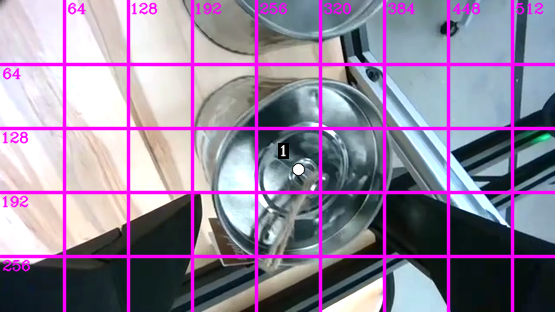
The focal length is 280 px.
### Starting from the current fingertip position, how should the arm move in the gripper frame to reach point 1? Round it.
0cm to the left, 0cm up, 3cm forward

